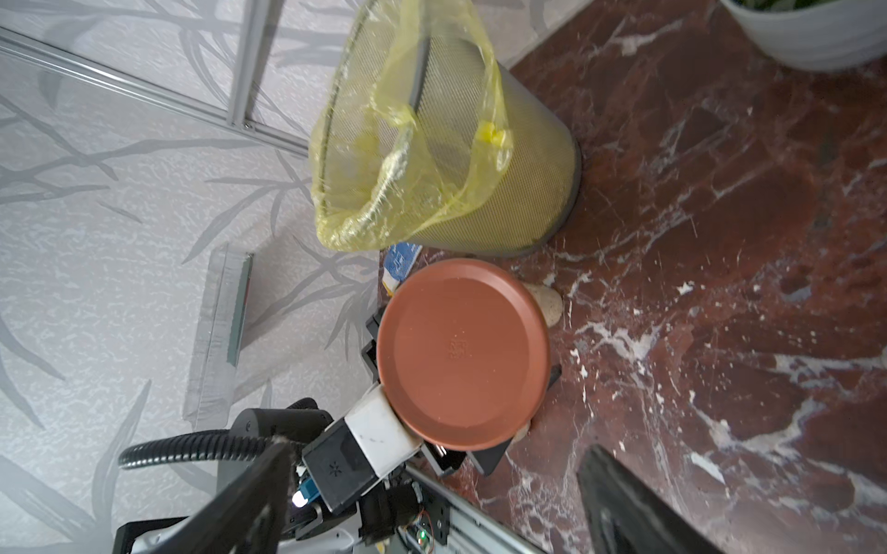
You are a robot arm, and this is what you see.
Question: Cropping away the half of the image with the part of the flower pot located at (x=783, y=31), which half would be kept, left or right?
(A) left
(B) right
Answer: (A) left

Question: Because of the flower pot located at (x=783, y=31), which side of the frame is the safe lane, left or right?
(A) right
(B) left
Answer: (B) left

